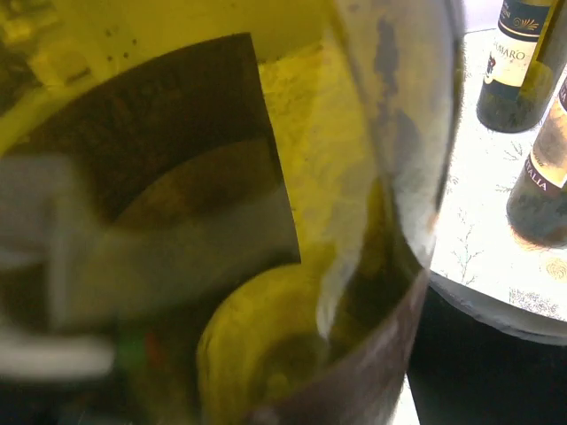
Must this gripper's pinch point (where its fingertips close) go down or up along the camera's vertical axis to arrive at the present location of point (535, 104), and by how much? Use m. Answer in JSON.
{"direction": "up", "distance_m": 0.145}

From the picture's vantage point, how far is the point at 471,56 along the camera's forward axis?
0.516 metres

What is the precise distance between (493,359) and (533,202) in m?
0.296

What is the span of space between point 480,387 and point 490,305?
2.2 centimetres

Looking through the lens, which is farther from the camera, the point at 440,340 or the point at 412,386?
the point at 412,386

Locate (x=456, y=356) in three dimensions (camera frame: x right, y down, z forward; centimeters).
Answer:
(4.2, 3.5, 8.5)

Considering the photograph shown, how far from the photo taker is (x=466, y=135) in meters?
0.431

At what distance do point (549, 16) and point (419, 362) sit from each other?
36.1 cm

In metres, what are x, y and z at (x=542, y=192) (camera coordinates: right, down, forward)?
(0.214, -0.020, 0.287)

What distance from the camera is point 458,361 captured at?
8.4 centimetres

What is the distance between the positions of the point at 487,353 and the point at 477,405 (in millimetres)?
14

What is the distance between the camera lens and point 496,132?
0.423 meters

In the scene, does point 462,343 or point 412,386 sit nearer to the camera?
point 462,343

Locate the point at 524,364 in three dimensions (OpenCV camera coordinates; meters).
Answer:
(0.042, 0.026, 0.060)

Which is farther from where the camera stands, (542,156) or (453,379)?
(542,156)

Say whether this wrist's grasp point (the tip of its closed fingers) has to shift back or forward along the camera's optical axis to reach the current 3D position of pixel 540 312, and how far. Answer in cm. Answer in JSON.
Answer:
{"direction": "forward", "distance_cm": 15.1}

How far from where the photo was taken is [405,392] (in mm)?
288

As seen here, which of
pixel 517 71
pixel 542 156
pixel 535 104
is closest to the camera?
pixel 542 156

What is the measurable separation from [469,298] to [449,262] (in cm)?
27.7

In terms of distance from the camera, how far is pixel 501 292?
0.316 meters

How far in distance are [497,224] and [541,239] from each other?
4.0 centimetres

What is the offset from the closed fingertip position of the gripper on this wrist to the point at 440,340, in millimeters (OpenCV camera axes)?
(44, 14, -56)

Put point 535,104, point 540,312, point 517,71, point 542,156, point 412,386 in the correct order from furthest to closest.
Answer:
point 535,104 → point 517,71 → point 540,312 → point 542,156 → point 412,386

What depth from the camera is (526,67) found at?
13.70 inches

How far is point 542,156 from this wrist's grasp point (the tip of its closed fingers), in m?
0.248

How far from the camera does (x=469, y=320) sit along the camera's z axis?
78 mm

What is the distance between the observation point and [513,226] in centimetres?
34.5
